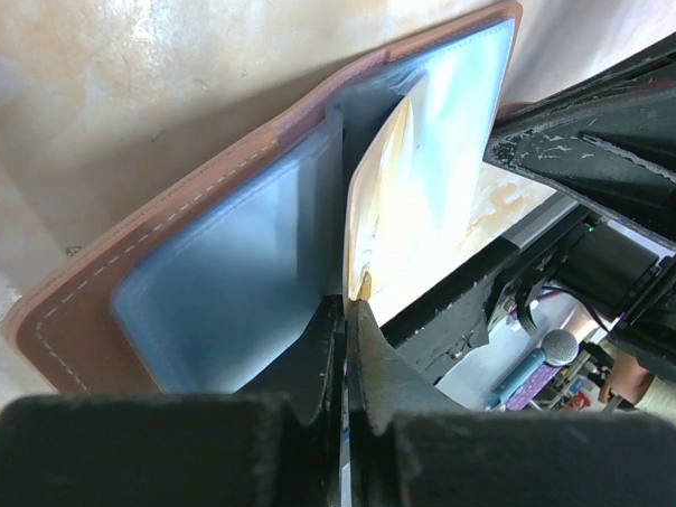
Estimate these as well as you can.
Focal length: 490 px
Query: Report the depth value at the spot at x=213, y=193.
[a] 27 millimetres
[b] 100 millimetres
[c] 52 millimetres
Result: b
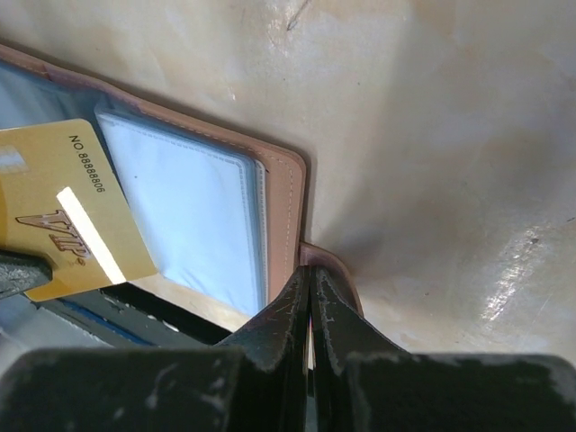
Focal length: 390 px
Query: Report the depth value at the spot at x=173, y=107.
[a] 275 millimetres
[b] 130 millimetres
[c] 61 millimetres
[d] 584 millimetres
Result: b
